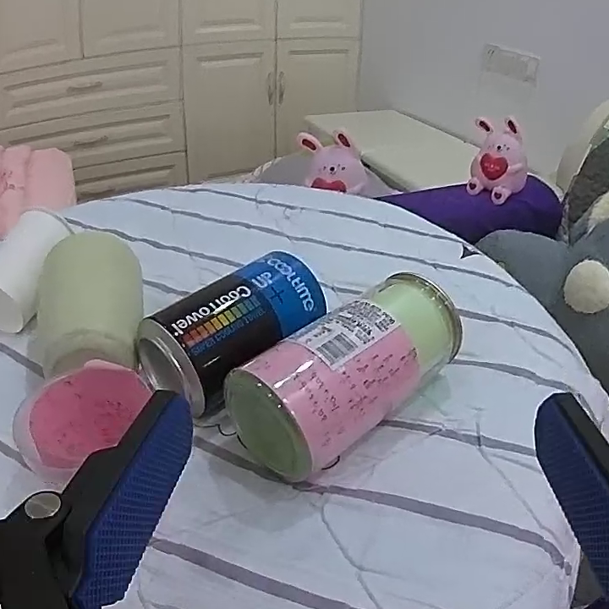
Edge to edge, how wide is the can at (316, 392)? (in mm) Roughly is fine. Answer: 62 mm
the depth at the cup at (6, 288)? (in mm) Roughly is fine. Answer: 313 mm
